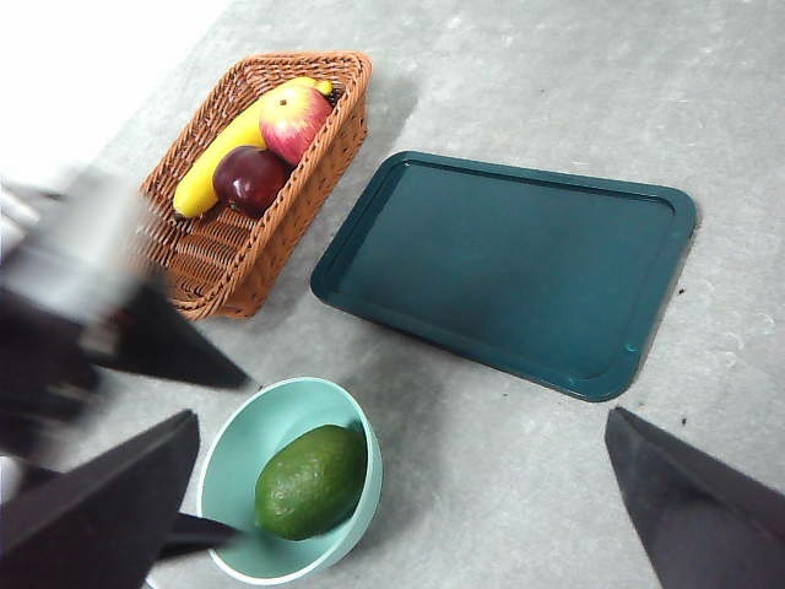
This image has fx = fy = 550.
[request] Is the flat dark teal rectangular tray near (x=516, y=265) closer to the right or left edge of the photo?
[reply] Right.
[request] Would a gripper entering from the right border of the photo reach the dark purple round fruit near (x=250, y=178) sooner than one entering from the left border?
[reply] No.
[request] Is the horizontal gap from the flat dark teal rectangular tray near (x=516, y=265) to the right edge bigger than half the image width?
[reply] No.
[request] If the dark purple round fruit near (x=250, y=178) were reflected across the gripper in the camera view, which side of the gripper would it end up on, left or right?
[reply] Right.
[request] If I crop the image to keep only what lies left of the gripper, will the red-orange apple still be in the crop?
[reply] Yes.
